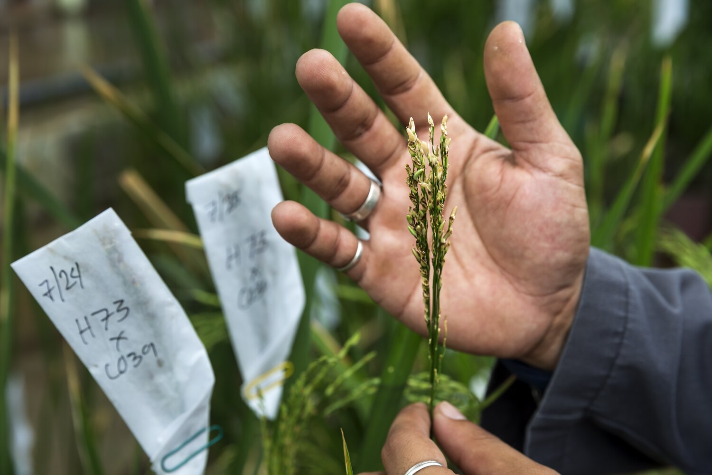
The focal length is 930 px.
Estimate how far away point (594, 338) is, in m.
0.591
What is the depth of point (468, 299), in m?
0.577
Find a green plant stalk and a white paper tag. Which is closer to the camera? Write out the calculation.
Green plant stalk: pixel (418, 227), depth: about 41.9 cm
White paper tag: pixel (250, 267), depth: about 58.1 cm
Compare the depths: 41.9 < 58.1
Answer: green plant stalk
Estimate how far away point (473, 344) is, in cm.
58.0
